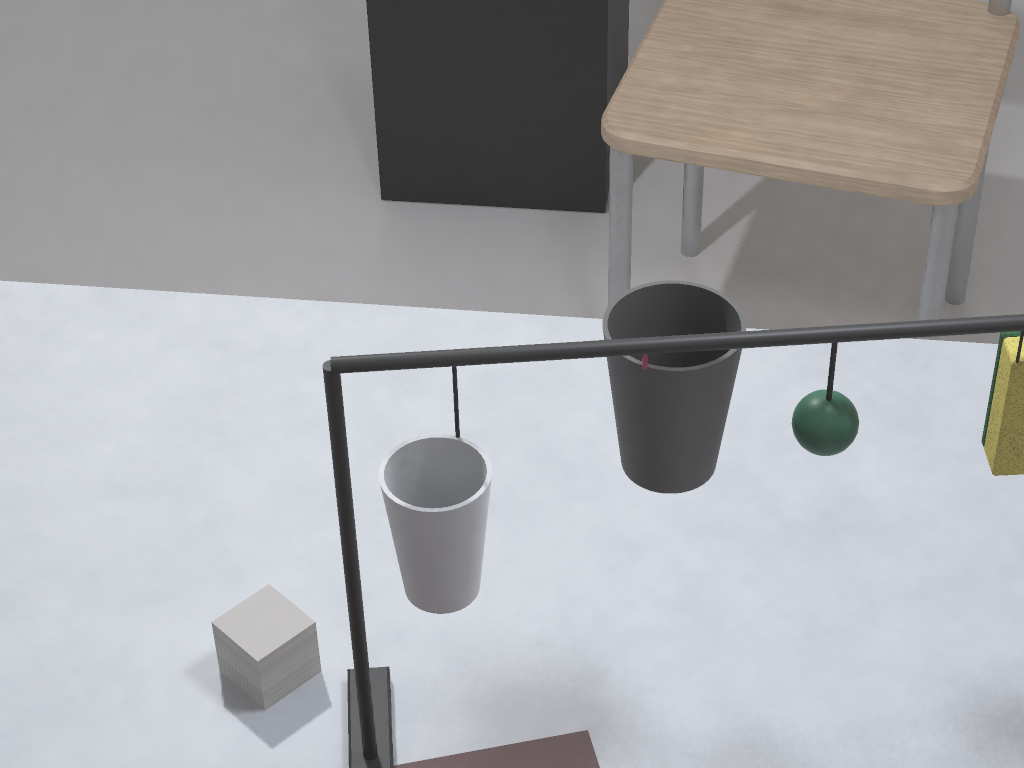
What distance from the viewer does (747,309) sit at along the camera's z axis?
286.6 cm

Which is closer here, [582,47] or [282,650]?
[282,650]

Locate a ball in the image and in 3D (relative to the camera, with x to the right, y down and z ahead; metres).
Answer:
[825,423], at (0.184, 0.023, 1.212)

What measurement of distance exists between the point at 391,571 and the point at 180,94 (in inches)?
75.41

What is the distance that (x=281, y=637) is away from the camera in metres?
1.43

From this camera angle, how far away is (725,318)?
1242 millimetres

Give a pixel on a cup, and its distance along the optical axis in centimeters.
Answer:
(668, 400), 120.6 centimeters

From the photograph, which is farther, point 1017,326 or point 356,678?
point 356,678

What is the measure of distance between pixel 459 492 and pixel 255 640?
0.883 feet

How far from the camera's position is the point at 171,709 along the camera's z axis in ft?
4.76

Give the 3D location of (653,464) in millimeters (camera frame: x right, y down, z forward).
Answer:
(86, 49, 1251)

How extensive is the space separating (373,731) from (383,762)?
29 mm

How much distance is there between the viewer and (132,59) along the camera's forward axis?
3.40m

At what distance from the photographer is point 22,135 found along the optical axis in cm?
323.2

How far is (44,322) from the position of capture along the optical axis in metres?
1.78

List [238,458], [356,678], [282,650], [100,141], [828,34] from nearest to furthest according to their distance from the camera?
[356,678]
[282,650]
[238,458]
[828,34]
[100,141]

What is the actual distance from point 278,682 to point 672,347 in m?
0.44

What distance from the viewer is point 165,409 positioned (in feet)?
5.56

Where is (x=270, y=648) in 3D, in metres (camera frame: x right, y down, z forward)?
(-0.167, 0.183, 1.424)
